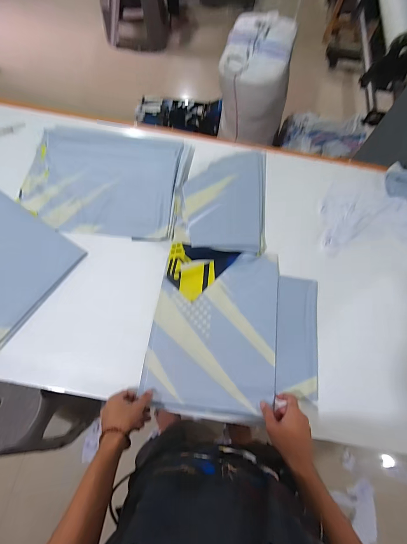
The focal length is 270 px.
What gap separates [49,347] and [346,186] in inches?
36.46

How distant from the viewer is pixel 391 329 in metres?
0.721

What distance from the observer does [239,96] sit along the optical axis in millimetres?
1236

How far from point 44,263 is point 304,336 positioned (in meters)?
0.734

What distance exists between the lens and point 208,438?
125.4cm

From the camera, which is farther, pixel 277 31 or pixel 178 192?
pixel 277 31

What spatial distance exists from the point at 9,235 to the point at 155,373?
55.3 centimetres

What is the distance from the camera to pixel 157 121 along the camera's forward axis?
166.9 cm

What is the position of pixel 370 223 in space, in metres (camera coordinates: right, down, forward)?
(0.475, -0.136, 0.771)

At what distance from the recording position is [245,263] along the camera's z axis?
2.318 ft

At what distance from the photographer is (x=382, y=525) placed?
45.84 inches

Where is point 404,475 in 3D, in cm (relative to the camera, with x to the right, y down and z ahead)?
(90.3, 91.0, 121.9)

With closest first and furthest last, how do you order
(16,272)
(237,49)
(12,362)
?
(12,362) → (16,272) → (237,49)

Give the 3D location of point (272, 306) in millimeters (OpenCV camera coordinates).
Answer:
(172, 87, 678)

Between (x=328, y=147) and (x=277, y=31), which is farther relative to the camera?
(x=328, y=147)

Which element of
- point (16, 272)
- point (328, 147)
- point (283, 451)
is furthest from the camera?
point (328, 147)

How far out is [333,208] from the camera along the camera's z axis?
0.776m

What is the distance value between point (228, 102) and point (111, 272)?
1.024 metres

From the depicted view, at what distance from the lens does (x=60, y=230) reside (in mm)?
701

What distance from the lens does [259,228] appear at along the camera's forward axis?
72.0 cm

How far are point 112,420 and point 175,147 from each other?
28.26 inches

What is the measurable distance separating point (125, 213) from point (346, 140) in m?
1.370

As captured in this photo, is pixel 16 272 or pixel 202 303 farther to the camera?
pixel 16 272
